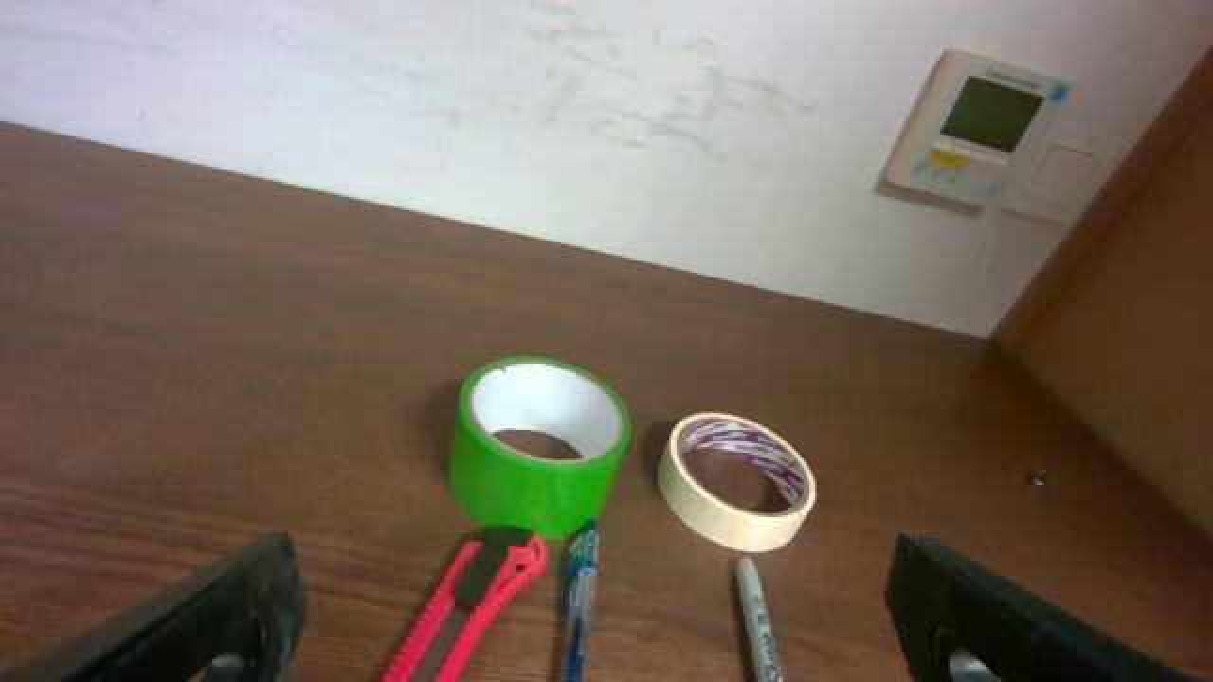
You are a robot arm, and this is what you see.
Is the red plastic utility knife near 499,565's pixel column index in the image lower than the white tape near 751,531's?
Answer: yes
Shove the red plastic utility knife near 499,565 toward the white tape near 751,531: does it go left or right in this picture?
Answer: right
